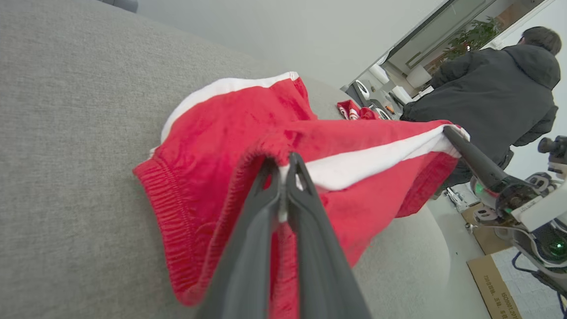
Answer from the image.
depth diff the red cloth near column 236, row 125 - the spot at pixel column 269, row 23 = -465 mm
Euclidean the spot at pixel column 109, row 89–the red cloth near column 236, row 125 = 104 mm
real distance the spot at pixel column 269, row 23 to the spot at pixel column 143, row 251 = 713 mm
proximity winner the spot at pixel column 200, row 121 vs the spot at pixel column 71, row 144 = the spot at pixel column 71, row 144
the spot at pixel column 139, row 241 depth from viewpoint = 141 mm
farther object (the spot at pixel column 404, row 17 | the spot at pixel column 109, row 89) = the spot at pixel column 404, row 17
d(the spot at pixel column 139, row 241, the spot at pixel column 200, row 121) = 98 mm
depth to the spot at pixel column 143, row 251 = 140 mm
